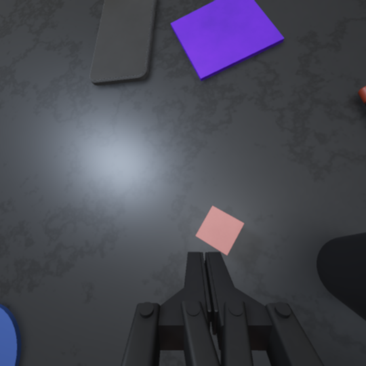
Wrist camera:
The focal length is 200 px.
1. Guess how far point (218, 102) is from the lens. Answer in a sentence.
The depth of point (218, 102) is 205 millimetres.
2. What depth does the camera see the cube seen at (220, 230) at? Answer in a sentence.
The estimated depth of the cube seen at (220, 230) from the camera is 147 millimetres.
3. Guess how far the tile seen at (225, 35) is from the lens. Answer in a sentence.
The scene depth at the tile seen at (225, 35) is 219 millimetres.
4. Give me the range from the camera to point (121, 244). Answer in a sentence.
Point (121, 244) is at a depth of 185 millimetres.
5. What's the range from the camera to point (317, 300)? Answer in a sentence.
From the viewpoint of this photo, point (317, 300) is 147 millimetres away.
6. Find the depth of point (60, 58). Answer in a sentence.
The estimated depth of point (60, 58) from the camera is 266 millimetres.
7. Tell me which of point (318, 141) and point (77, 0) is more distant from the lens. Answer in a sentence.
Of point (318, 141) and point (77, 0), the one sitting further away is point (77, 0).
